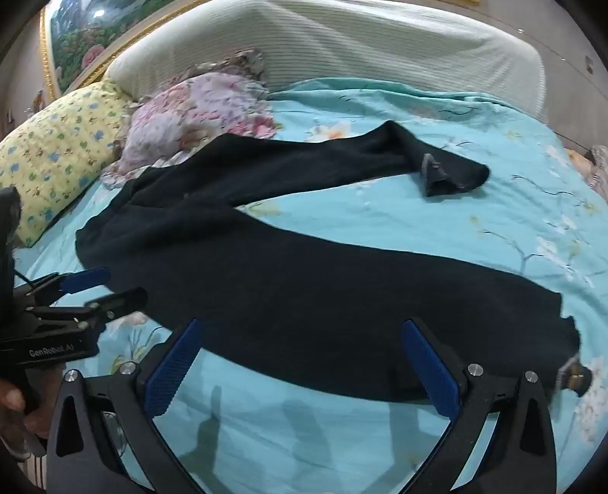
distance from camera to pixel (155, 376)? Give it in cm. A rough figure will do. 6 cm
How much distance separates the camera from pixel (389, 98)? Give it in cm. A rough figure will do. 37 cm
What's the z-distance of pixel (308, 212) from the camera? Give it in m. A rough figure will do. 0.24 m
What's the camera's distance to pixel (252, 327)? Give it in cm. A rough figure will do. 16 cm
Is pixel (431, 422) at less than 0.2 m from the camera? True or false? True
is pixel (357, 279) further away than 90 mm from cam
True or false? True
